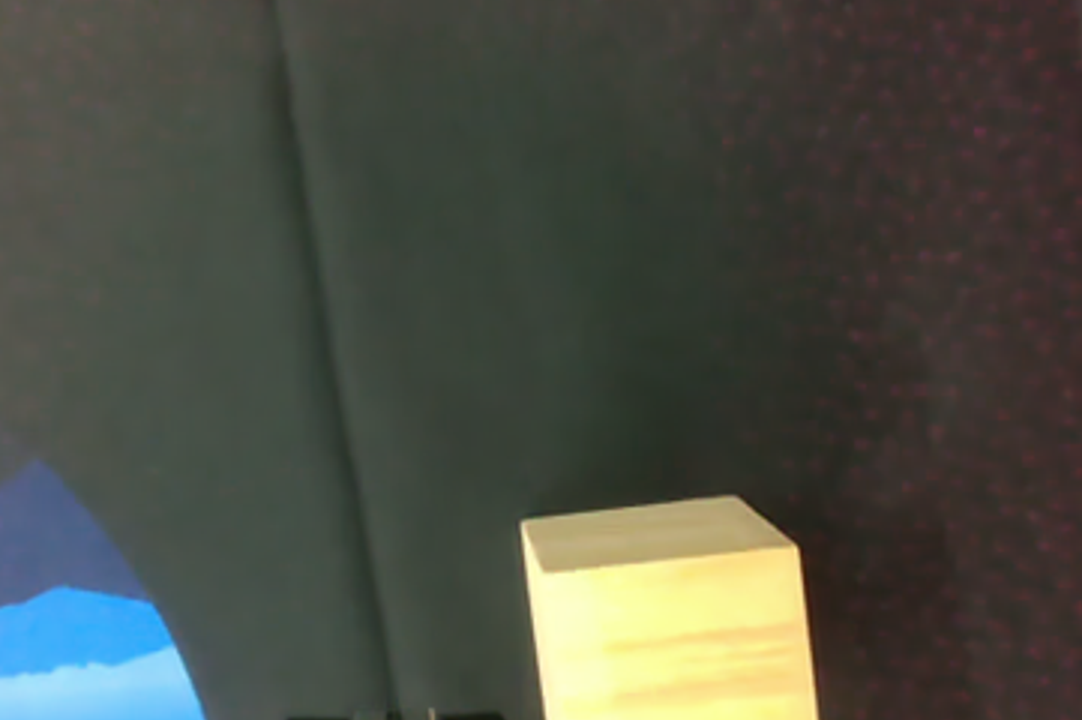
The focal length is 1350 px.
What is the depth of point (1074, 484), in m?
0.372
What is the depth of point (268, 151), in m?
0.364
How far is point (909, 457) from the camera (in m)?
0.371
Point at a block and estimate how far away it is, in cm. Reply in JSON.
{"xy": [666, 583], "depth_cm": 31.5}
